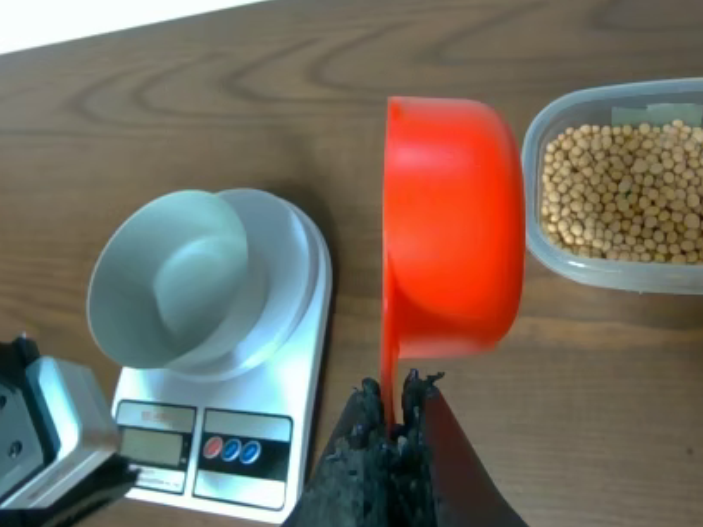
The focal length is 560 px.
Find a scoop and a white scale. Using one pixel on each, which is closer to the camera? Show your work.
Scoop: pixel (455, 200), depth ≈ 9.6 cm
White scale: pixel (214, 421), depth ≈ 36.7 cm
Depths: 9.6 < 36.7
Closer to the camera: scoop
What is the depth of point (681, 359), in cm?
31.4
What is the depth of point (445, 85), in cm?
44.8
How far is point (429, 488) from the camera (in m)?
0.065
